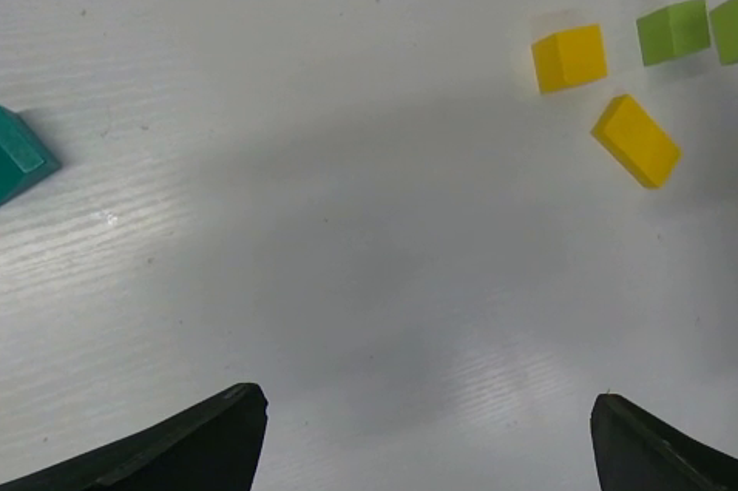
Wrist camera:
The yellow cube at pixel column 568, row 59 is the target; the vertical direction the longer yellow block at pixel column 635, row 139 needs to travel in the image is up.
Vertical direction of the longer yellow block at pixel column 635, row 139 from the small green cube at pixel column 673, row 31 in the frame: down
